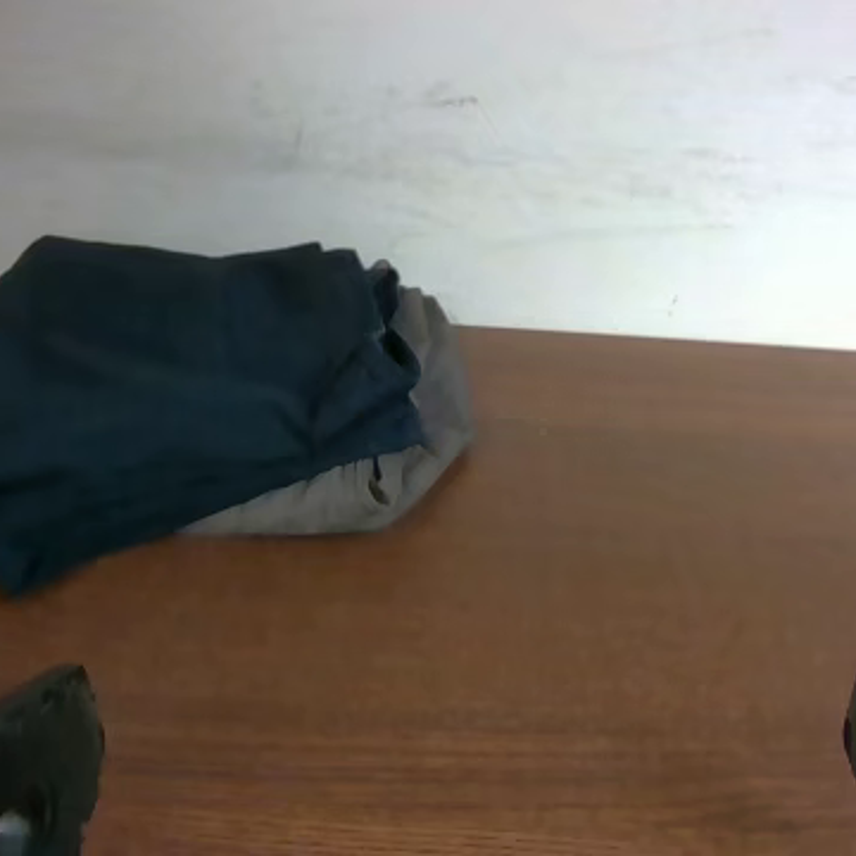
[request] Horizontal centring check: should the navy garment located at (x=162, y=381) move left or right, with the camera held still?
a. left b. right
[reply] b.
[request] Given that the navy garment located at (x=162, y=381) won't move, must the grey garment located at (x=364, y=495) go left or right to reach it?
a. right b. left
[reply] b.
